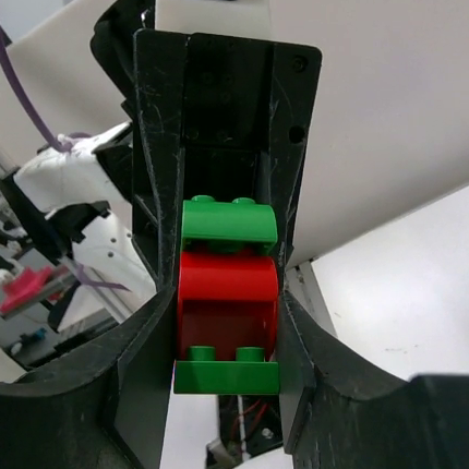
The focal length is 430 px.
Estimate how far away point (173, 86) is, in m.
0.182
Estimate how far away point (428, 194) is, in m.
0.787
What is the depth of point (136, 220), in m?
0.216
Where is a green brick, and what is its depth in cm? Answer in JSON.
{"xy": [229, 223], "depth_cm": 14.3}
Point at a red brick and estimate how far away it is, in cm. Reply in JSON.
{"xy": [228, 297], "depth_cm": 13.4}
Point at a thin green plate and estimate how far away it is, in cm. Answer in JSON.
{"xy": [227, 373], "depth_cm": 12.9}
